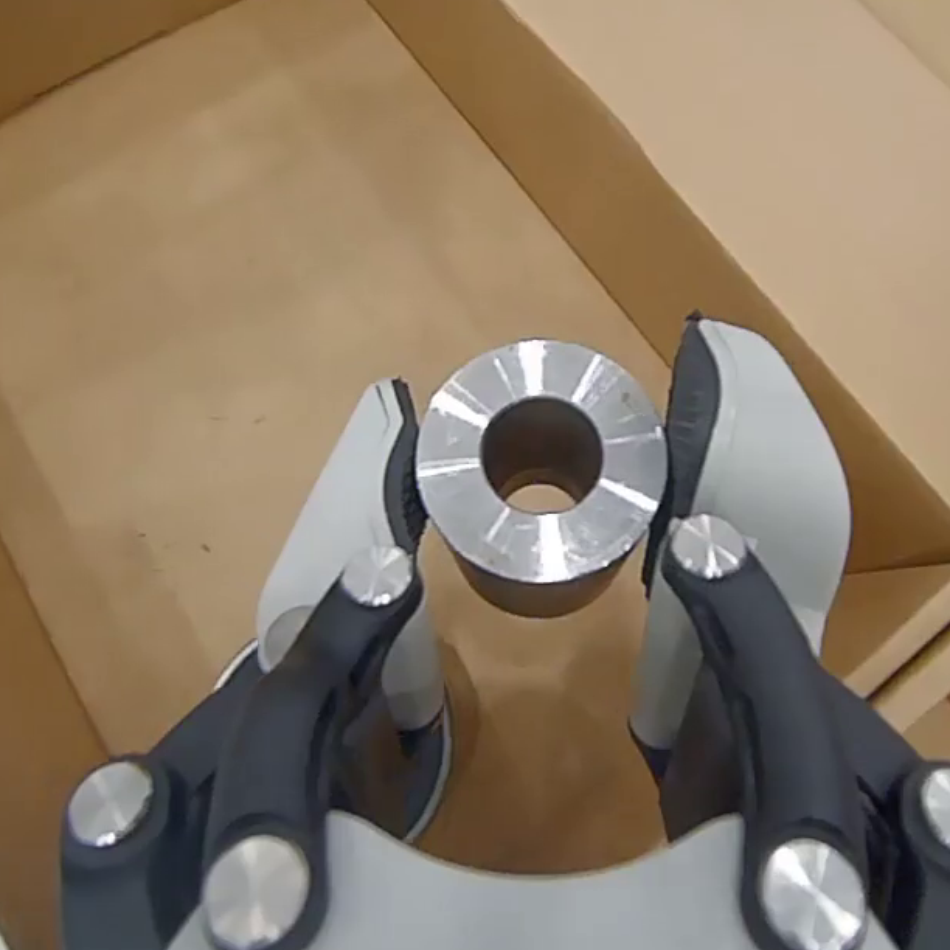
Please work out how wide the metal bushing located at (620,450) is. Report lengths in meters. 0.038 m.
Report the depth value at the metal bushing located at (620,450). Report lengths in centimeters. 11.5 cm.
